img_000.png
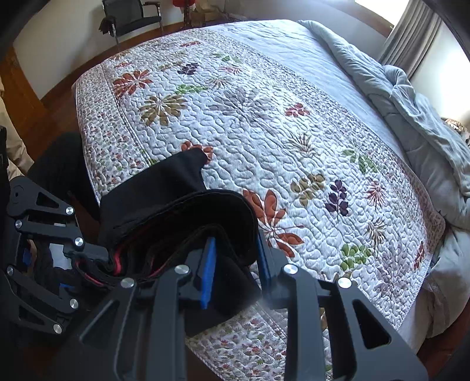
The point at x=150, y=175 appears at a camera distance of 32.9 centimeters.
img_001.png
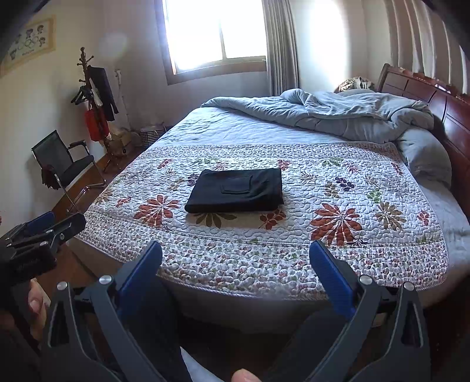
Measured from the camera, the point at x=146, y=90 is 207.8 centimeters away.
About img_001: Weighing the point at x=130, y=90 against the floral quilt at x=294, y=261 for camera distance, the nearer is the floral quilt at x=294, y=261.
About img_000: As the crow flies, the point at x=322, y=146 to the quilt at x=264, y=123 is 15.8 centimeters.
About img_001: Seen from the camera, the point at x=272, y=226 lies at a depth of 50.6 centimeters.
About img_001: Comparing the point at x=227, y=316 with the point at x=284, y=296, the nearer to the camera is the point at x=284, y=296.
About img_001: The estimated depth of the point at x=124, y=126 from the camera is 231.9 centimeters.
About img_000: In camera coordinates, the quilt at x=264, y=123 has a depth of 41.3 centimeters.
